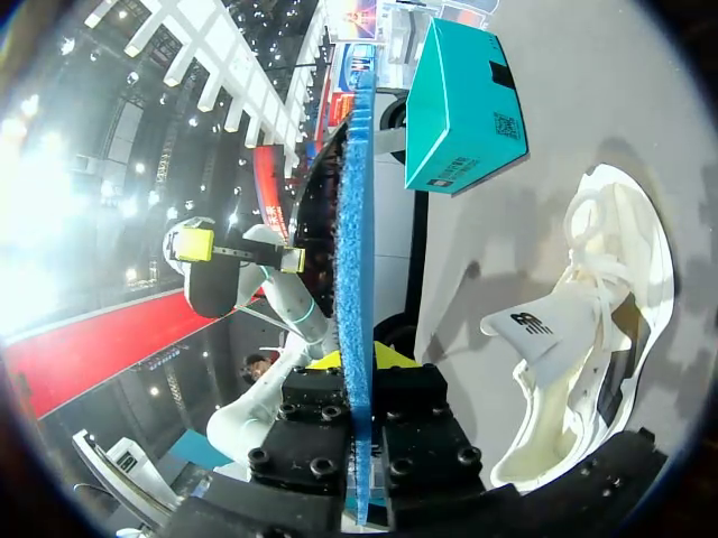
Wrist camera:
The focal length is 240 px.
**Would the surface at x=540, y=377 be farther from the viewpoint than the surface at x=393, y=340?**
no

**1000 cm: is the surface at x=237, y=169 farther than that from the camera?**
no

**From this vantage point, how far off is the surface at x=408, y=193? Measure in centimetres.**
Approximately 261 cm.

**How far into the scene is the surface at x=332, y=146, counting from the camera? Measure in centimetres.**
248 cm from the camera.

**Estimate depth: the surface at x=390, y=99. Measure in centimetres.**
Around 257 cm.

**From this vantage point, how far off is the surface at x=450, y=145? Measure in centimetres.**
Estimated at 32 cm.

**what is distance between the surface at x=408, y=193 and the surface at x=450, y=145
Measure in centimetres.**
About 239 cm, straight-line.

**How far is it from the surface at x=237, y=169 over to the surface at x=393, y=340? Measure in centimetres.**
They're about 524 cm apart.

